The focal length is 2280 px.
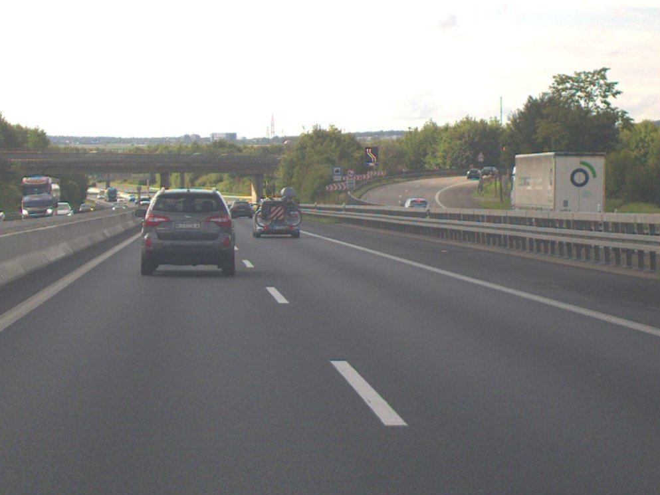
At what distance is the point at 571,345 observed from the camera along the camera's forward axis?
76.8 ft

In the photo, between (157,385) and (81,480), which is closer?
(81,480)

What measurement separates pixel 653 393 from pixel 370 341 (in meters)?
6.50

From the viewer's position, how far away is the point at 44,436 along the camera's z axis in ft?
47.1

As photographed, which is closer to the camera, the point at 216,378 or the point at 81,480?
the point at 81,480

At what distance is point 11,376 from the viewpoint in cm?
1896

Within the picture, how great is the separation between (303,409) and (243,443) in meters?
2.27

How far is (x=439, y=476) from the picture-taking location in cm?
1232

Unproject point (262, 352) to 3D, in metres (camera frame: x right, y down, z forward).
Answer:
(-0.65, 1.01, 22.15)

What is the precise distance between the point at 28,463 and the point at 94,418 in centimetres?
262

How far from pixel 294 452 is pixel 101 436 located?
1.41 meters

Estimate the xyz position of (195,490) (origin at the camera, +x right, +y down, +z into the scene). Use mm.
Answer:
(-693, 1249, 11760)

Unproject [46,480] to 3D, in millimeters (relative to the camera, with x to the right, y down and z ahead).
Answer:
(-1525, 1248, 12244)

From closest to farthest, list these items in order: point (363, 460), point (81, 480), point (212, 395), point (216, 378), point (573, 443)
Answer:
point (81, 480) < point (363, 460) < point (573, 443) < point (212, 395) < point (216, 378)

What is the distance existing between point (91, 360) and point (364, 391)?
4067 millimetres

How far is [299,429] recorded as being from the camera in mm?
14848

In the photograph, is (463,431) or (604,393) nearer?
(463,431)

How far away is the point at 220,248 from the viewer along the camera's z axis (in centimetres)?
4270

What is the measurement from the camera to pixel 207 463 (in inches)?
519

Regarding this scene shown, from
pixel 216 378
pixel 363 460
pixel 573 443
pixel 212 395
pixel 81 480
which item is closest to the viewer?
pixel 81 480

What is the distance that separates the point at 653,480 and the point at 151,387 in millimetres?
6618

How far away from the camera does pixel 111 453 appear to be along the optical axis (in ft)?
44.2

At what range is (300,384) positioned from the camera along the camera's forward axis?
18.6 meters
